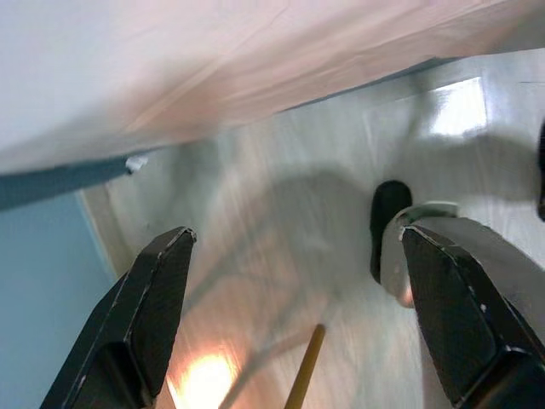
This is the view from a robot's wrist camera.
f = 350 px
Length of the straight line joining the floor @ <281, 248> and the surface at <151, 174>? Roughly is fine. If it isn't there, say "None".
The distance from the floor @ <281, 248> to the surface at <151, 174> is 0.31 m.
